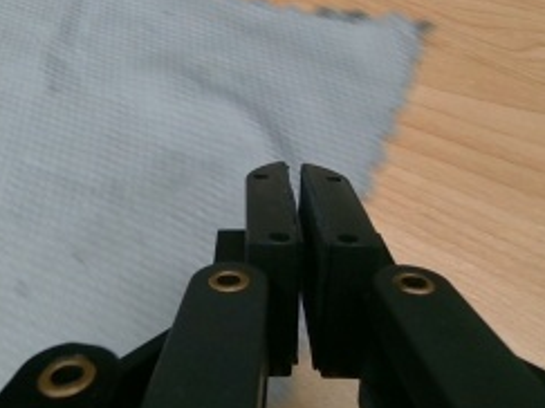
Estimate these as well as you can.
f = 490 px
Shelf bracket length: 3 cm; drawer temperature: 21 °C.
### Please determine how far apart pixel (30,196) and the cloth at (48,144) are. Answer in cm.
2.0cm

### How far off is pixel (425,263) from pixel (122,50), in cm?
13.5cm

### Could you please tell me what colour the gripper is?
The gripper is mainly black.

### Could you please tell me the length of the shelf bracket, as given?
The shelf bracket is given as 3 cm long.

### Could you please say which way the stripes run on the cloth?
The cloth has no stripes; it's plain.

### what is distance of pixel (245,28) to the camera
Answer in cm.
19.4cm

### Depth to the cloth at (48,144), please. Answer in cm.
16.0cm

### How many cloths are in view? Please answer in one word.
One

